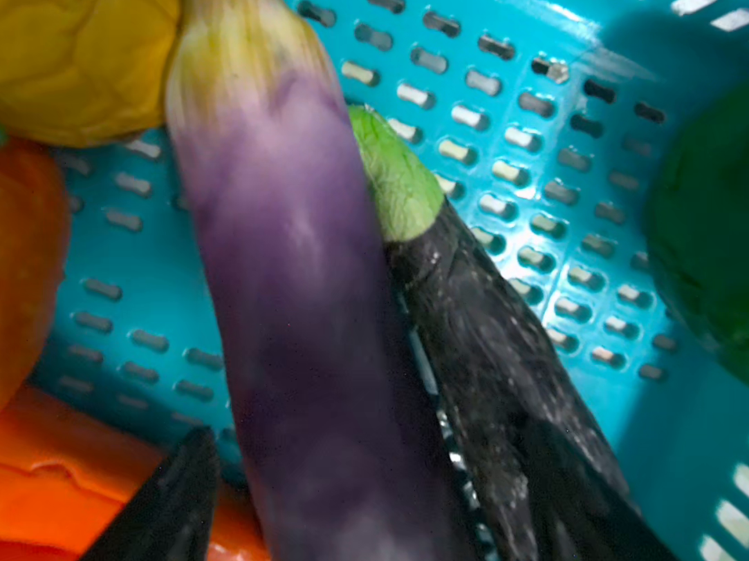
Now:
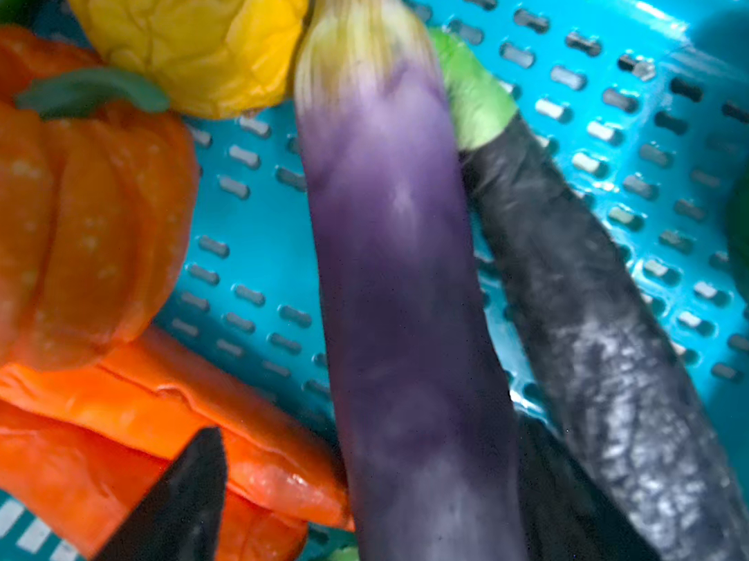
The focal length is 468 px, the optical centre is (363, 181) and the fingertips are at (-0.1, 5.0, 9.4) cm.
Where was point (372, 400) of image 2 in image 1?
[282, 459]
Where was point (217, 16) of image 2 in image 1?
[59, 26]
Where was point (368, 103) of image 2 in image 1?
[251, 122]
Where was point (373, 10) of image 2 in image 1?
[248, 15]
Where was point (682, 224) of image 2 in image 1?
[603, 227]
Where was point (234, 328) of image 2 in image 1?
[134, 379]
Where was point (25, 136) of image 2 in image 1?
out of view
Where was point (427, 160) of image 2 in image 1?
[327, 182]
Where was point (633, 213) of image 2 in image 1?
[556, 220]
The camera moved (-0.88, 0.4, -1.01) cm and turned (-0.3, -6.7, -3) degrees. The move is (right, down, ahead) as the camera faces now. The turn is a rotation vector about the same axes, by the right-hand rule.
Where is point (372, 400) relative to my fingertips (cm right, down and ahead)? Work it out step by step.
Same point in image 1: (282, 459)
Lens distortion: small
Without the rotation = (282, 459) rotated by (0.3, 6.7, 3) degrees = (324, 448)
Parallax in x = 324 - 372 = -48 px
Pixels from centre = 324 - 363 = -39 px
Depth = (focal length · move right - pixels from centre · move ahead) / parallax = (468 · (-0.88) - (-39) · (-1.01)) / (-48) = (-411.84 - 39.39) / (-48) = -451.23 / (-48) = 9.4 cm
Right of the camera ≈ 0.2 cm
Down from the camera ≈ 4.1 cm
From the fingertips = (right, down, depth) - fingertips = (0.2, 4.1, 9.4) - (-0.1, 5.0, 9.4) = (0.3, -0.9, 0.0) cm
Between the fingers? yes
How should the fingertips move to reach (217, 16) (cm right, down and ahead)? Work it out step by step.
Same point in image 1: (59, 26)
Lens distortion: small
Without the rotation = (59, 26) rotated by (0.3, 6.7, 3) degrees = (139, 20)
Parallax in x = 139 - 217 = -78 px
Pixels from centre = 139 - 363 = -224 px
Depth = (focal length · move right - pixels from centre · move ahead) / parallax = (468 · (-0.88) - (-224) · (-1.01)) / (-78) = (-411.84 - 226.24) / (-78) = -638.08 / (-78) = 8.2 cm
Right of the camera ≈ -2.6 cm
Down from the camera ≈ -2.7 cm
From the fingertips = (right, down, depth) - fingertips = (-2.6, -2.7, 8.2) - (-0.1, 5.0, 9.4) = (-2.5, -7.7, -1.2) cm
Between the fingers? no
